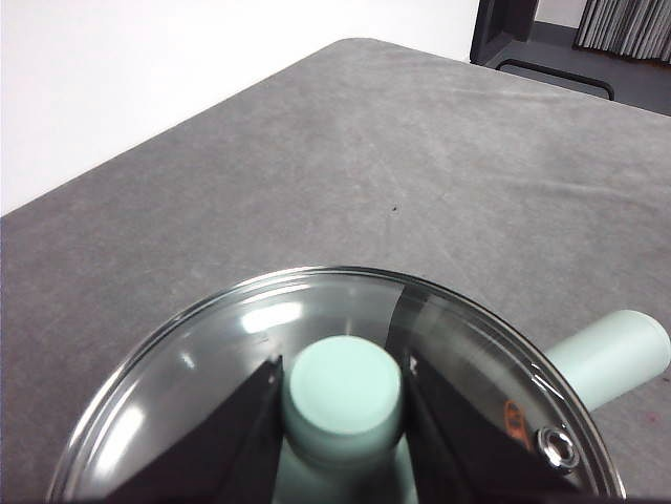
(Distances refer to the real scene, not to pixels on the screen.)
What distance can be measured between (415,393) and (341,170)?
0.427 metres

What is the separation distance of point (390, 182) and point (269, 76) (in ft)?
0.956

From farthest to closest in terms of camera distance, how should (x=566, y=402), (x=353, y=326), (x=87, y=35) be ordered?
(x=87, y=35), (x=353, y=326), (x=566, y=402)

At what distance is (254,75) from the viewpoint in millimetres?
648

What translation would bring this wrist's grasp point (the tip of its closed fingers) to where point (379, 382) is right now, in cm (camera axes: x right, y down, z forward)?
(0.7, 0.1, -0.9)

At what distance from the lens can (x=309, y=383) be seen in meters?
0.114

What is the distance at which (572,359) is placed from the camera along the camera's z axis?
0.203 meters

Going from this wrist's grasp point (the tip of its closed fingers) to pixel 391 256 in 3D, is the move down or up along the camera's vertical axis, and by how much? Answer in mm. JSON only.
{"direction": "up", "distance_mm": 26}

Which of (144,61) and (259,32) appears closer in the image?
(144,61)

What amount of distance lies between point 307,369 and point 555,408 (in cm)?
9.4

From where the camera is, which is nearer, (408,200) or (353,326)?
(353,326)

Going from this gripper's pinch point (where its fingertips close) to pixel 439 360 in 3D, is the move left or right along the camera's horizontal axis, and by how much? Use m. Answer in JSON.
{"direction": "right", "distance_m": 0.036}

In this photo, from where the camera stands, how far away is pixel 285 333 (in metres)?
0.196

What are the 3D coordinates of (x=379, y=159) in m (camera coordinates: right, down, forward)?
(0.039, -0.103, 0.527)

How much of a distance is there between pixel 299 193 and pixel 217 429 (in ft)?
1.325

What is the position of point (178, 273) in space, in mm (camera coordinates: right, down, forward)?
(-135, 17, 392)

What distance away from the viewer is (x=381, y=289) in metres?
0.202

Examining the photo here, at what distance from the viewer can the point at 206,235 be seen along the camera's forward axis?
427 millimetres

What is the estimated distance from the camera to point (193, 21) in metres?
0.530

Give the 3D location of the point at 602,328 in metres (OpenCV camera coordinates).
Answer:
(0.116, 0.034, 0.215)

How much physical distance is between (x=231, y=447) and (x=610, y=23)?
3366 millimetres

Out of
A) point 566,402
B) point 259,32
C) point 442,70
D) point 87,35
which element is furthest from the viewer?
point 442,70

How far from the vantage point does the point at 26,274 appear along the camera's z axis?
0.386 meters

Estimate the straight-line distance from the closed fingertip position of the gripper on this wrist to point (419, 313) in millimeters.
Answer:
77

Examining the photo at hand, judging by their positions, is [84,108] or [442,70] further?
[442,70]

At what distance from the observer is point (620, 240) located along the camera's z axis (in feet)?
1.434

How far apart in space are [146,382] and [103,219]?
12.33 inches
